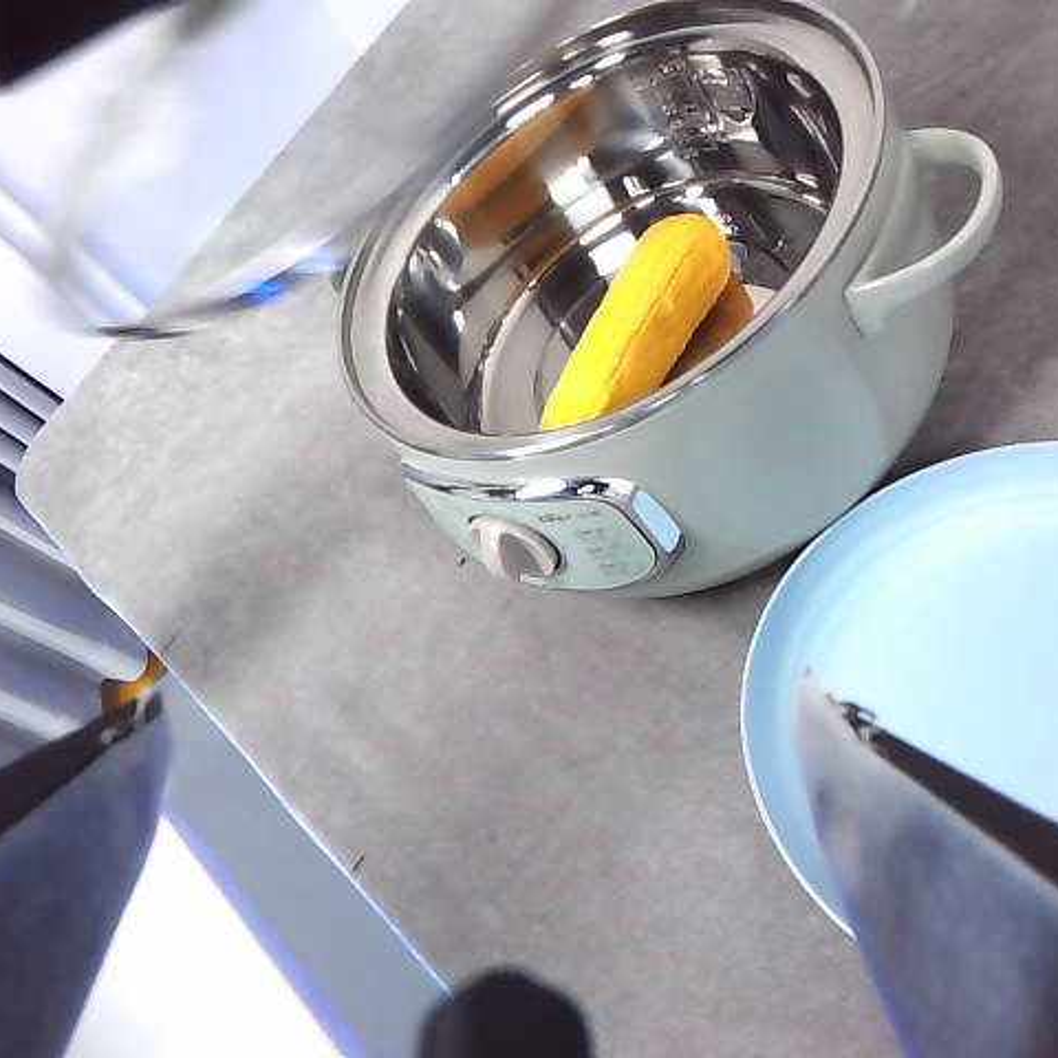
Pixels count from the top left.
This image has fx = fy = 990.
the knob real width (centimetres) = 3.8
